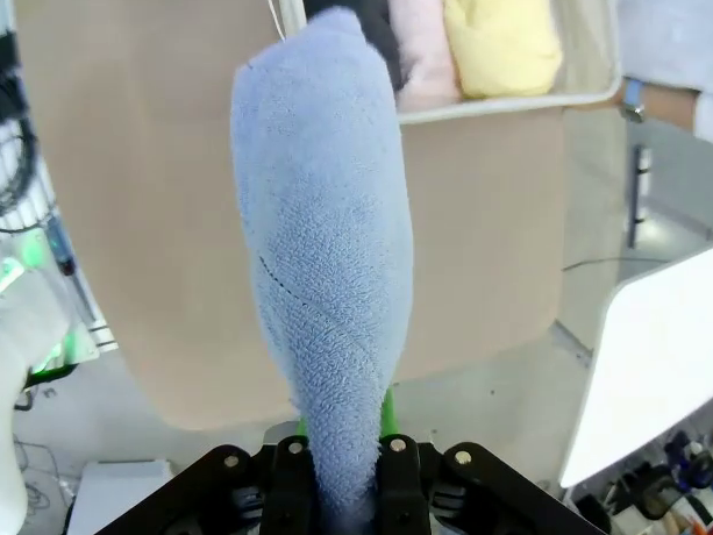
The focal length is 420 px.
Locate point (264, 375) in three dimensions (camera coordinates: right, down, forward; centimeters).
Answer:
(-11.7, 13.7, 51.9)

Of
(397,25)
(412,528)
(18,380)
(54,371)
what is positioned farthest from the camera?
(54,371)

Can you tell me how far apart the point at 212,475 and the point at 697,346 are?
110.8 centimetres

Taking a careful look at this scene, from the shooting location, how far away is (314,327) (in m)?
0.109

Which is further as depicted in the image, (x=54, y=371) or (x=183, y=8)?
(x=54, y=371)

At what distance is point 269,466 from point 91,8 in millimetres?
442

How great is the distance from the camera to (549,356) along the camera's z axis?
1969mm

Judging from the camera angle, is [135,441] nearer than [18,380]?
No

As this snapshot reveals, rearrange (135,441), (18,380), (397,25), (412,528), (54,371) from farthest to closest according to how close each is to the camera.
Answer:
(135,441) > (54,371) > (18,380) > (397,25) > (412,528)

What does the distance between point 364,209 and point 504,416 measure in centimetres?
229.5

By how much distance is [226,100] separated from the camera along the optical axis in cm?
37.9

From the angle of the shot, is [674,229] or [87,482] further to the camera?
[674,229]

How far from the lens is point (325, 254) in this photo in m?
0.111

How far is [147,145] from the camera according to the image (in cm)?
37.8

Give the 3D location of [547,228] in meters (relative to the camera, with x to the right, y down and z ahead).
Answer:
(0.252, -0.052, 0.519)

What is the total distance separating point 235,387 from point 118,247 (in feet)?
0.765

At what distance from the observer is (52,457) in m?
1.589

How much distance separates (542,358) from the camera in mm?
1968

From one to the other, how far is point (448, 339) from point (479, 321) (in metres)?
0.050

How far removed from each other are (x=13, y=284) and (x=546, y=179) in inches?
29.29

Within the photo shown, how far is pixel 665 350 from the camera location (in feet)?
2.407

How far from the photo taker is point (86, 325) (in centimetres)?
58.0

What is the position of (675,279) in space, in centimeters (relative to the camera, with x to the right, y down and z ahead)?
(60.9, 2.1, 64.6)
